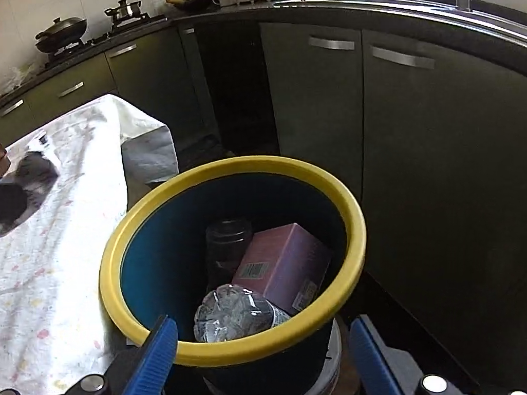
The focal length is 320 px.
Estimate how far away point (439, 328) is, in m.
0.679
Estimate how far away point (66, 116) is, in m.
0.424
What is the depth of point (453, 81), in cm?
36.2
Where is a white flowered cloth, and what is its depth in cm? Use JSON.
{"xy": [24, 323], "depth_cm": 16.6}
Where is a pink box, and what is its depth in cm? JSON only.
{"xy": [284, 263], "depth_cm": 28.1}
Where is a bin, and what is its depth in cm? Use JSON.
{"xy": [153, 265], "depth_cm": 32.4}
